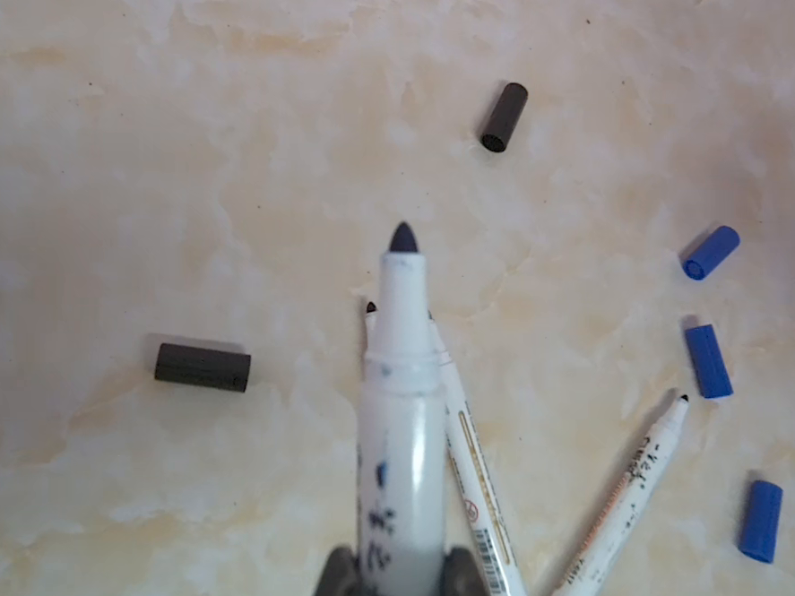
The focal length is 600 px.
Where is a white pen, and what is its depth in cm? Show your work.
Position in the image: (403, 496)
Edges: (358, 500), (444, 500)
Size in the image = 444 - 358 = 86 px
Physical size ~ 1.2 cm
Depth = focal length * physical size / size in the image = 600 * 1.2 / 86 = 8.4 cm
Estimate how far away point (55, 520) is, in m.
0.209
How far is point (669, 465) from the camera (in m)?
0.297
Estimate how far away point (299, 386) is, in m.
0.248
